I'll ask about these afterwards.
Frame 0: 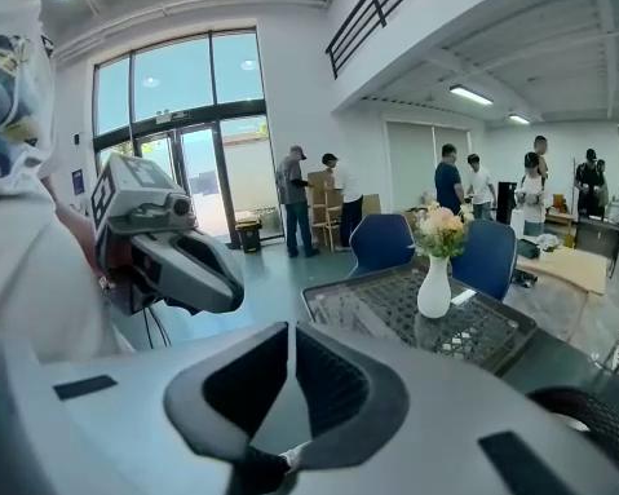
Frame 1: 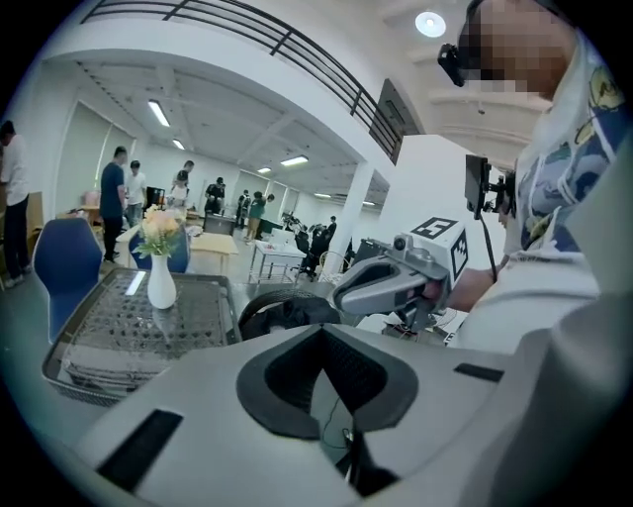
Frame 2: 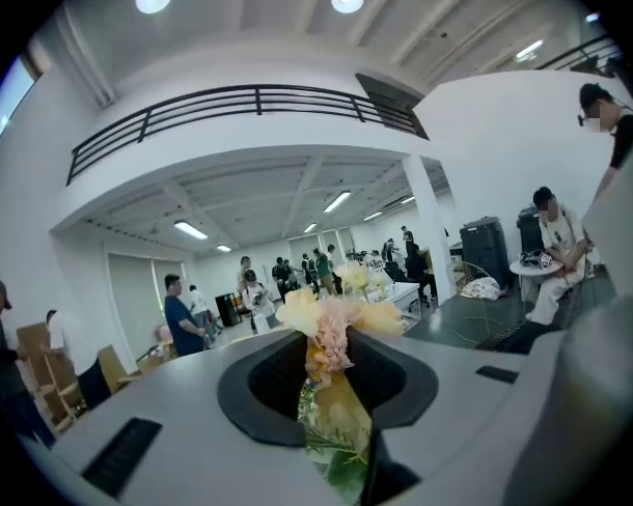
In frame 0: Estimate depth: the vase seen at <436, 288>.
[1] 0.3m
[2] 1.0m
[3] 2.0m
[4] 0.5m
4
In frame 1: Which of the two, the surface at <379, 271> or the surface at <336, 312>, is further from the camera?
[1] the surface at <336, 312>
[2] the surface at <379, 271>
1
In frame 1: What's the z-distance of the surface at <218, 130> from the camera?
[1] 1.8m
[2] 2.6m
2
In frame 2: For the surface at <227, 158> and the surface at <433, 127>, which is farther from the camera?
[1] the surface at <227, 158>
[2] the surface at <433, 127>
2
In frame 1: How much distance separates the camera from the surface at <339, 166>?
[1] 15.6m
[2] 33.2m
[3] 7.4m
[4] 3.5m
4
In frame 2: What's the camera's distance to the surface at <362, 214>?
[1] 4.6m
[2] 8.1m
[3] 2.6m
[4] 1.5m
1
